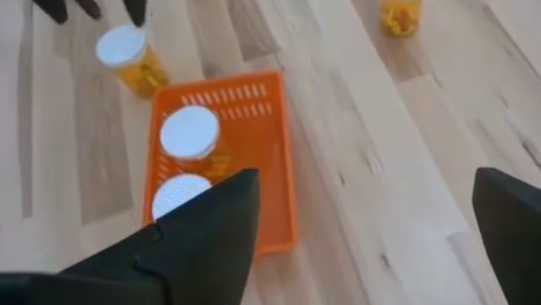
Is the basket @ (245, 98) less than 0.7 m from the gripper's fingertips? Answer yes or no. Yes.
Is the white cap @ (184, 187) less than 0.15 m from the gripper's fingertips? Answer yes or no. No.
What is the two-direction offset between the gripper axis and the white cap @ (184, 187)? Left: 0.114 m / down: 0.110 m.
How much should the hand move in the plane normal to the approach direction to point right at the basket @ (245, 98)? Left: 0.083 m / down: 0.075 m.
